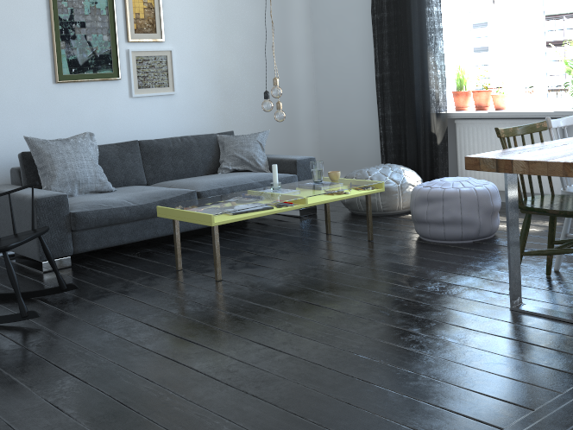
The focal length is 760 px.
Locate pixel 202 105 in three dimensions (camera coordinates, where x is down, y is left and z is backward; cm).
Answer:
(-100, 77, -692)

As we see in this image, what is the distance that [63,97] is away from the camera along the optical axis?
6090mm

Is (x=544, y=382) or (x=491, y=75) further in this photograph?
(x=491, y=75)

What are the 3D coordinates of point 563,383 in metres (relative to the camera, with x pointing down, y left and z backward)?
(0.59, -0.97, -2.69)

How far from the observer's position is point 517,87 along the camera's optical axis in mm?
6463

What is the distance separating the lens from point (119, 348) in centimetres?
342

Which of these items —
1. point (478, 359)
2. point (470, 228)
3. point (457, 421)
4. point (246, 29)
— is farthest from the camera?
point (246, 29)

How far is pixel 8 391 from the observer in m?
3.03

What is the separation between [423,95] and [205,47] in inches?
79.9

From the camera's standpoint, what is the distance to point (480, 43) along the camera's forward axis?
6.68m

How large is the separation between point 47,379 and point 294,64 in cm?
503

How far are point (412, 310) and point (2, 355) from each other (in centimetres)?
184

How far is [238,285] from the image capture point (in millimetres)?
4315

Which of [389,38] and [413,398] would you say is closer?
[413,398]

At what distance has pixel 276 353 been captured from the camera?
3.21 m

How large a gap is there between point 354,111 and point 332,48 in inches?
27.0

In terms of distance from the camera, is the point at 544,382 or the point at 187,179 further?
the point at 187,179

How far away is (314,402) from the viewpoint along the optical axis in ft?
8.88

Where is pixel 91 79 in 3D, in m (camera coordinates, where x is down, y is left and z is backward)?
(-1.10, 1.59, -6.20)

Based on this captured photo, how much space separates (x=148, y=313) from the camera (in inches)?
154

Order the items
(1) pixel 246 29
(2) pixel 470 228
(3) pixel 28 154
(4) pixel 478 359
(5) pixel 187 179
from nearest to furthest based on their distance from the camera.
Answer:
(4) pixel 478 359, (2) pixel 470 228, (3) pixel 28 154, (5) pixel 187 179, (1) pixel 246 29

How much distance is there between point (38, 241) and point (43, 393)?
2.08 meters

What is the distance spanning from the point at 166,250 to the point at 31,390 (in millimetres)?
2387
